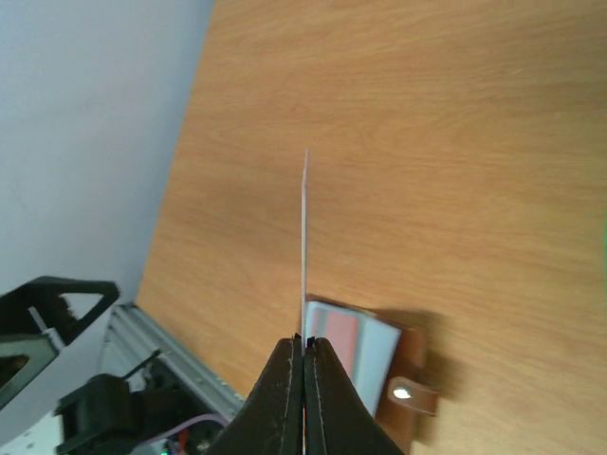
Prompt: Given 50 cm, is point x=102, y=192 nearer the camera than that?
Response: no

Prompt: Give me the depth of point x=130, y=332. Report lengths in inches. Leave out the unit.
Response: 27.3

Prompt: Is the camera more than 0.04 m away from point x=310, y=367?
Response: yes

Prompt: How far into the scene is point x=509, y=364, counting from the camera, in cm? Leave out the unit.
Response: 27.5

